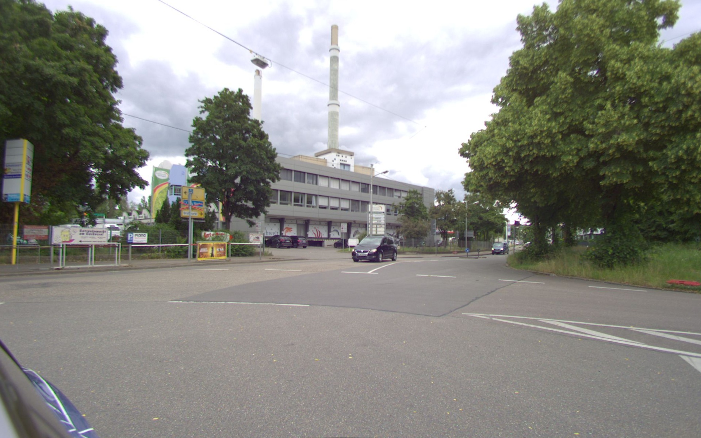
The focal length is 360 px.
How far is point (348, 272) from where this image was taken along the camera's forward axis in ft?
48.5

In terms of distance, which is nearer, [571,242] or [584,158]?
[584,158]

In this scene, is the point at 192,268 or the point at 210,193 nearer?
the point at 192,268

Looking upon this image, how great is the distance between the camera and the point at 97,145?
55.6 feet

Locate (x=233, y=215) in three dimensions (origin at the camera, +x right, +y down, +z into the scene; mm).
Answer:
(-8256, -196, 27028)

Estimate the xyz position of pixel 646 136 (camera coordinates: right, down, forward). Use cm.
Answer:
(1100, -288, 1328)

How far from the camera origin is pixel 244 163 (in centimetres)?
2406

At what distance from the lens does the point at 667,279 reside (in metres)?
13.1

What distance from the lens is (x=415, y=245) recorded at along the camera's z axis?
48303 millimetres

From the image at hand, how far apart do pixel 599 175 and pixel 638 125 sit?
312 cm

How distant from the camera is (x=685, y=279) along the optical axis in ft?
43.5

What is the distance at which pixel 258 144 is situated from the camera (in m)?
24.7

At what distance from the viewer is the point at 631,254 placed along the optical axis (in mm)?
15499

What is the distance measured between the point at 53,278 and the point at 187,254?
9463mm

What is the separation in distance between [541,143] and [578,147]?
1492 millimetres

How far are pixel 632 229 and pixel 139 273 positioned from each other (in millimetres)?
20811

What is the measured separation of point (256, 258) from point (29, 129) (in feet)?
44.3

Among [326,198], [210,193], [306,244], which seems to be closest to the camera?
[210,193]

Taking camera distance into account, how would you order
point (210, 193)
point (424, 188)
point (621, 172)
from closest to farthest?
point (621, 172)
point (210, 193)
point (424, 188)

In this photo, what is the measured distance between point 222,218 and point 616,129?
28.4 m

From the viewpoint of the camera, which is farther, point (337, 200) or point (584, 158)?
point (337, 200)

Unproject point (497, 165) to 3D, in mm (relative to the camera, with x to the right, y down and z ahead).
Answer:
(6818, -2245, 16254)

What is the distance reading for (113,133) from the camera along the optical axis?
1859cm
